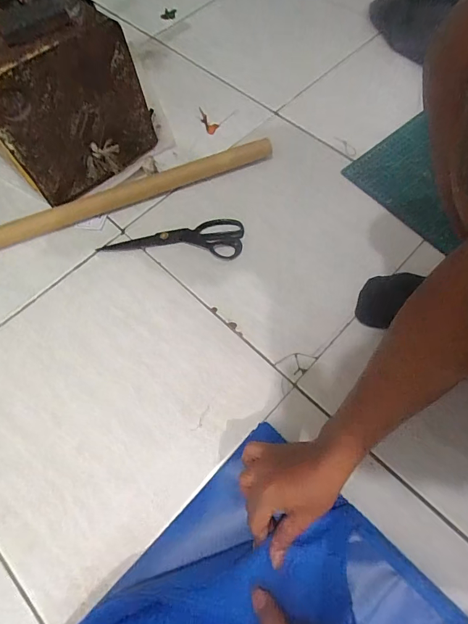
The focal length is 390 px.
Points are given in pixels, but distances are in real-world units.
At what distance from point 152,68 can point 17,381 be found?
680mm

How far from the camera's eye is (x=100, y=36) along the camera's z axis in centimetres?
55.5

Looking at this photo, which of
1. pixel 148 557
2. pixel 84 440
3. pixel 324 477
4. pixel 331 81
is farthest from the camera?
pixel 331 81

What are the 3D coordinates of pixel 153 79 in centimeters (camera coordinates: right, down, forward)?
(-16.3, -47.9, 80.5)

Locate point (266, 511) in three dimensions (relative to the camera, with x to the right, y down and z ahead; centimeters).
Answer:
(3.4, 20.2, 40.5)

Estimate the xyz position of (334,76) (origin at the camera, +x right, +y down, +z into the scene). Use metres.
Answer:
(0.222, -0.521, 0.833)

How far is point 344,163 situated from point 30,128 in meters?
0.52

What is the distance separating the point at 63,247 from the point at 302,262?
0.40m

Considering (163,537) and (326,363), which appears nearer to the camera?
(163,537)

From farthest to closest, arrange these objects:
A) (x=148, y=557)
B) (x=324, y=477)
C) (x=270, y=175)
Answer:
(x=270, y=175) > (x=148, y=557) > (x=324, y=477)

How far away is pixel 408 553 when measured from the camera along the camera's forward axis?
0.46 meters

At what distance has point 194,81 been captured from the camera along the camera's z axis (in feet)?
2.75

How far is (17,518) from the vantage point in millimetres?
522

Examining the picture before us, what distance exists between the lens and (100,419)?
1.827 ft

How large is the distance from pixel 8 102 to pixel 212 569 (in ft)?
2.12

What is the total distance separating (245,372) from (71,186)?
17.26 inches

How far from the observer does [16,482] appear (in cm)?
53.7

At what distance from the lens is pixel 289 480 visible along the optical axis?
0.40m

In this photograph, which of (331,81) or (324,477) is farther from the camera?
(331,81)

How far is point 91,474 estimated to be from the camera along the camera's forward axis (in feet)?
1.74

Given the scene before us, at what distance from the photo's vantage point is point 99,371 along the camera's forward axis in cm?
58.5

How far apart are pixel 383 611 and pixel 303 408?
23.2cm
